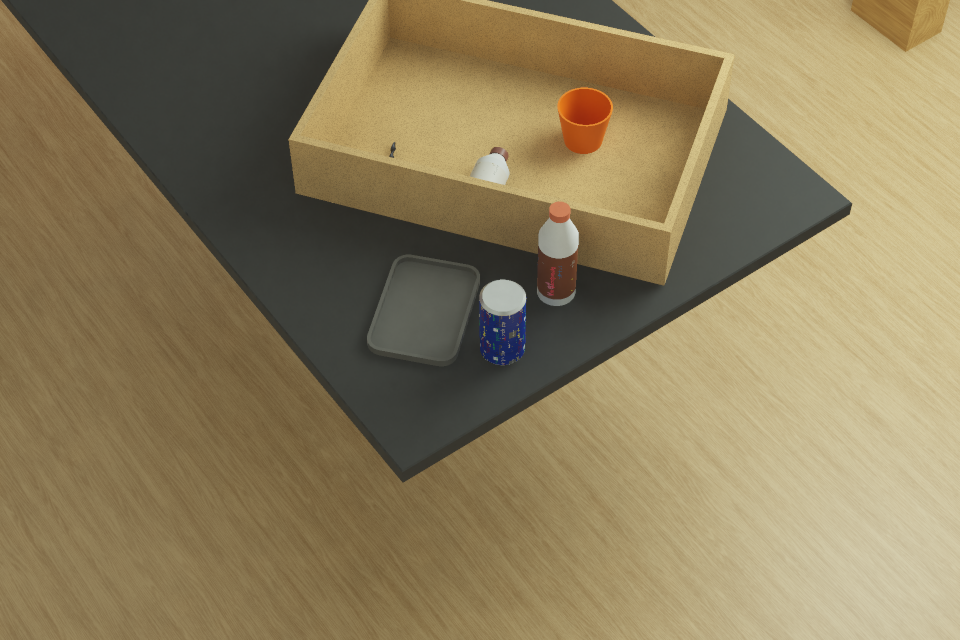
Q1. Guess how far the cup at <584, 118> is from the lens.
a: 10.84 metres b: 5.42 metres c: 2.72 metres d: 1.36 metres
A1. c

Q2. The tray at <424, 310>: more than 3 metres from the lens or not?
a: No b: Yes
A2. a

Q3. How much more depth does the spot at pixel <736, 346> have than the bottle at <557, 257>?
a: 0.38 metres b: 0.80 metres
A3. b

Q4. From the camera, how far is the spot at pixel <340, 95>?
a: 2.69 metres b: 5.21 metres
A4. a

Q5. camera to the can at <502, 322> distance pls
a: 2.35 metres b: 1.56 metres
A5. a

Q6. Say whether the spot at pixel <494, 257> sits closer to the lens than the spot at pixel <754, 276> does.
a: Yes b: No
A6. a

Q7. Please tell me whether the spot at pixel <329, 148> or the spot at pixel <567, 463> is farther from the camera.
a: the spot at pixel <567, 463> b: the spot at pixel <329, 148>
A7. a

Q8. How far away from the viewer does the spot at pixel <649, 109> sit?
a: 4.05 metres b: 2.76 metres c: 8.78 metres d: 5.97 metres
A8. b

